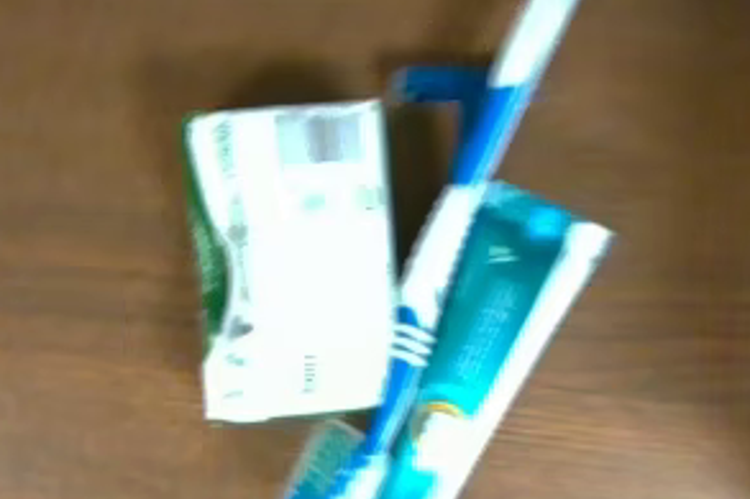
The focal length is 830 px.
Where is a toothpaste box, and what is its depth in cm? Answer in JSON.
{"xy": [282, 162], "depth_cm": 22.5}
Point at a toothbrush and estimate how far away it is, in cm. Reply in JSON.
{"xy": [495, 90], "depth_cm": 23.7}
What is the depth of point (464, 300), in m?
0.231
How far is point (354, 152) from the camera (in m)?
0.228
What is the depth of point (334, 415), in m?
0.232
